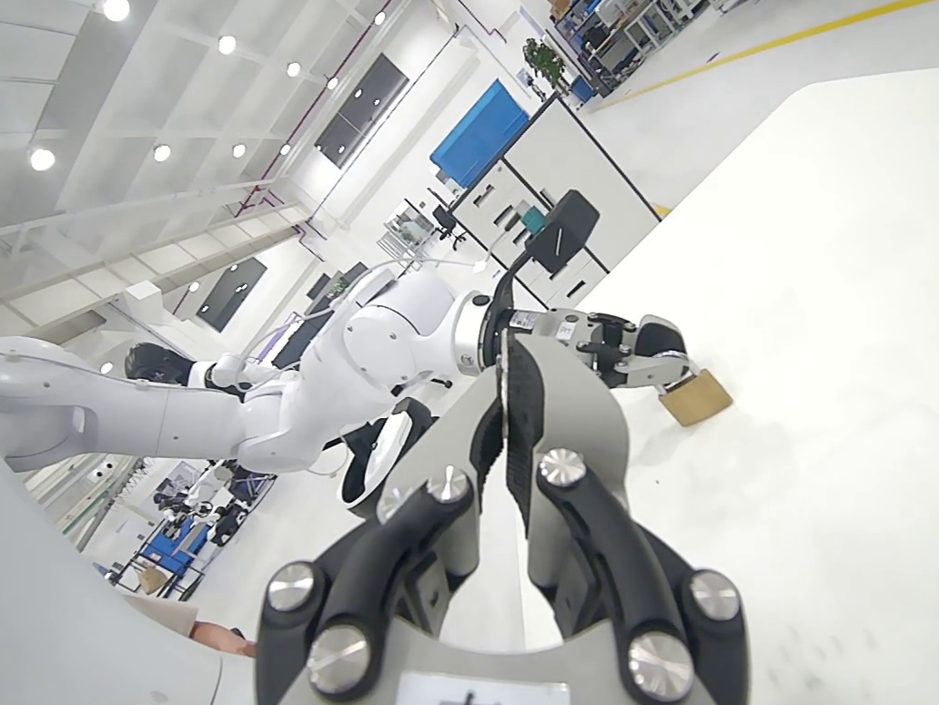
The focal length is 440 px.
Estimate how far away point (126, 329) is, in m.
4.77
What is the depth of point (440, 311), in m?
0.39
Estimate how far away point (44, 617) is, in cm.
28.7
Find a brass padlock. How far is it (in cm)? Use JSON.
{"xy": [696, 398], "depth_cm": 34.1}
